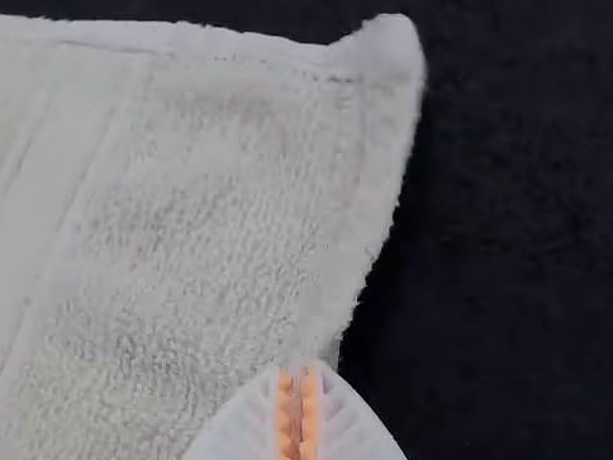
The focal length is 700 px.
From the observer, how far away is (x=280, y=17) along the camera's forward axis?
182 millimetres

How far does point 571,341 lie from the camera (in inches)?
5.30

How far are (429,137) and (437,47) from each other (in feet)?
0.087

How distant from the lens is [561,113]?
154 mm

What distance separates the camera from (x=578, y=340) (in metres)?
0.135

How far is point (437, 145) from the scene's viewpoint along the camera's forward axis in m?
0.158

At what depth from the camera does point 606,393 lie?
129 mm

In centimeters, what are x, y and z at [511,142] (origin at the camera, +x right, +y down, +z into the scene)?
(4.7, -2.1, 15.4)

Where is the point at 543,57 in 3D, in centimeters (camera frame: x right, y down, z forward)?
(5.9, -4.4, 16.0)

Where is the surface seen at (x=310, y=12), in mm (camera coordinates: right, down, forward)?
(1, -59, 181)

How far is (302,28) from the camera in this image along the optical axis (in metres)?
0.179

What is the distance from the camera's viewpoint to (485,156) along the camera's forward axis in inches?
6.06

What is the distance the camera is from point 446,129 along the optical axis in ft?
0.519
